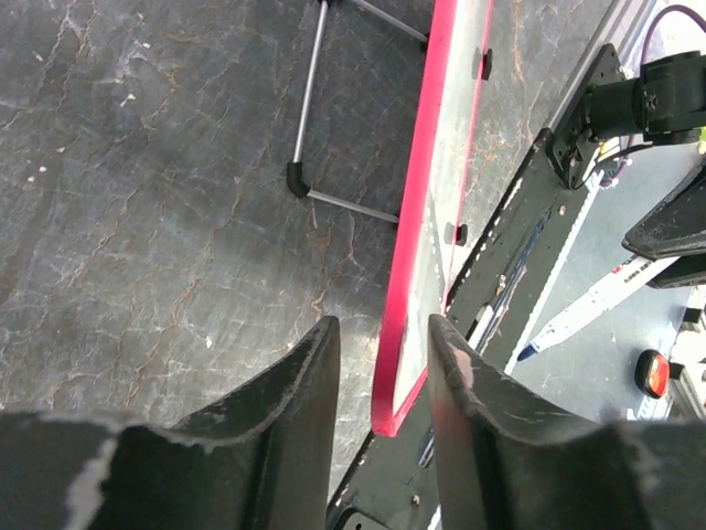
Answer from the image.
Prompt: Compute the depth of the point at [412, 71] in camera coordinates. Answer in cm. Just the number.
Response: 40

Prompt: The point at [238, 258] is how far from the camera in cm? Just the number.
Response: 32

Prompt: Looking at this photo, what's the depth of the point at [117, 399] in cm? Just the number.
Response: 28

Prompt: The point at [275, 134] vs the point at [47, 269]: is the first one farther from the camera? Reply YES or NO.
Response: YES

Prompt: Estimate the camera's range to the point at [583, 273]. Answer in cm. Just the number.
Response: 58

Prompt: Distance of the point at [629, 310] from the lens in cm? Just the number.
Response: 66

